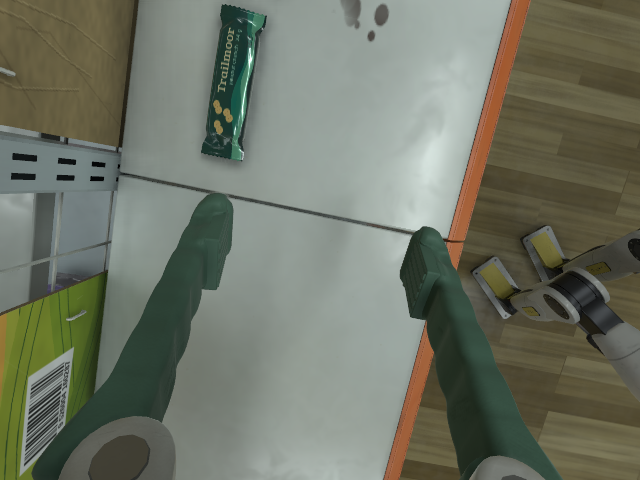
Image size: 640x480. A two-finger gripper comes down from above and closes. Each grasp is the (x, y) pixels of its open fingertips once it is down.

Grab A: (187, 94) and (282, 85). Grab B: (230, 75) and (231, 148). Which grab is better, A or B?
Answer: A

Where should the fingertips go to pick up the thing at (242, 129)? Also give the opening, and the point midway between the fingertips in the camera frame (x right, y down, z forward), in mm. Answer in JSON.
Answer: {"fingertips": [[200, 80], [267, 94]], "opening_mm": 52, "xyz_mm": [-65, -117, 262]}

